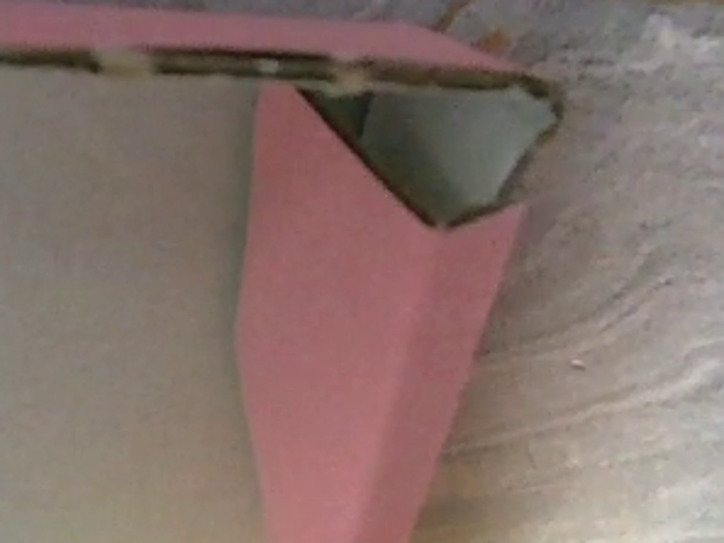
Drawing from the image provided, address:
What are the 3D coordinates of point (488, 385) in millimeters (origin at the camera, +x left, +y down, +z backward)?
(-10, 9, -77)

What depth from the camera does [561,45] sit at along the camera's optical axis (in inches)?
2.56

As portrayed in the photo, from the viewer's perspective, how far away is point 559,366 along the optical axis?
2.95 inches

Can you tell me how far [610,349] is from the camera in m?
0.073

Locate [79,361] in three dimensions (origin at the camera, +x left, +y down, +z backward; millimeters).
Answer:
(25, 8, -83)

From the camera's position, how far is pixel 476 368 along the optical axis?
7.6 centimetres

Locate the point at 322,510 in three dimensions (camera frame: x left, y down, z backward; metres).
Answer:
(0.003, 0.016, -0.062)

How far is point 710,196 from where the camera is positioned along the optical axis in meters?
0.067

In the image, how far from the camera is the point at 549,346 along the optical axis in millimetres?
74

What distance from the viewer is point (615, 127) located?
0.066 m

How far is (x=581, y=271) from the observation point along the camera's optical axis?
0.071 m

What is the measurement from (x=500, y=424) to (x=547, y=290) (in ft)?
0.041

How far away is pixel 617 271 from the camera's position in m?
0.071
